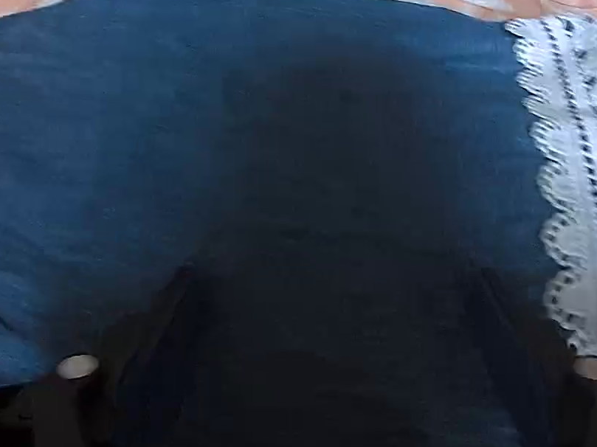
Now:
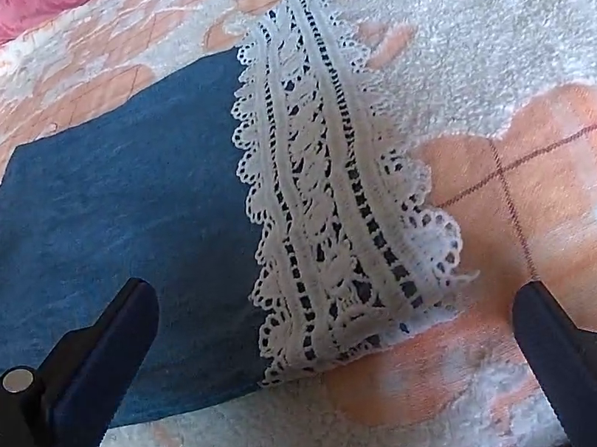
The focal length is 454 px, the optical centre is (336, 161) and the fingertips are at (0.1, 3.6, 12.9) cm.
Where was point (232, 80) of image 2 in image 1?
[506, 73]
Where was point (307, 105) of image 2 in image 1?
out of view
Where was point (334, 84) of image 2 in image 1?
out of view
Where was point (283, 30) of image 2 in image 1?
[590, 62]
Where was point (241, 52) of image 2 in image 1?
[522, 44]
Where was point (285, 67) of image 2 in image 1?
out of view
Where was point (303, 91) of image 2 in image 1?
out of view
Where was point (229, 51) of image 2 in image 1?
[494, 28]
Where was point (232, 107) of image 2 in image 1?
[520, 117]
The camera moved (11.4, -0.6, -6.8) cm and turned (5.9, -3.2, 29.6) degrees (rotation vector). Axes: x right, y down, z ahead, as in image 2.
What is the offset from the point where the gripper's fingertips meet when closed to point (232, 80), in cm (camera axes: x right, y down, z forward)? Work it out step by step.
In image 1: (506, 73)
Lens distortion: large, but it has little effect on this depth
Without the rotation = (506, 73) rotated by (-5.9, 3.2, -29.6) degrees = (476, 39)
Parallax in x = 476 − 232 = 244 px
Pixels from centre = 476 − 336 = 140 px
Depth = (focal length × move right − pixels from centre × move ahead) / parallax = (454 × 11.4 − 140 × (-6.8)) / 244 = (5175.6 − (-952)) / 244 = 6127.6 / 244 = 25.1 cm
Right of the camera ≈ -5.9 cm
Down from the camera ≈ -4.7 cm
From the fingertips = (right, down, depth) − fingertips = (-5.9, -4.7, 25.1) − (0.1, 3.6, 12.9) = (-6.0, -8.3, 12.2) cm
Between the fingers? no
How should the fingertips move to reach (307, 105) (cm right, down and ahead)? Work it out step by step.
In image 1: out of view, so can't triangulate
Depth ≈ 19.2 cm
Right of the camera = (x − centre x) × depth / focal length = (307 − 336) × 19.2 / 454 = -1.2 cm
Down from the camera = (y − centre y) × depth / focal length = (105 − 161) × 19.2 / 454 = -2.4 cm
From the fingertips = (right, down, depth) − fingertips = (-1.2, -2.4, 19.2) − (0.1, 3.6, 12.9) = (-1.3, -6.0, 6.3) cm
Between the fingers? no
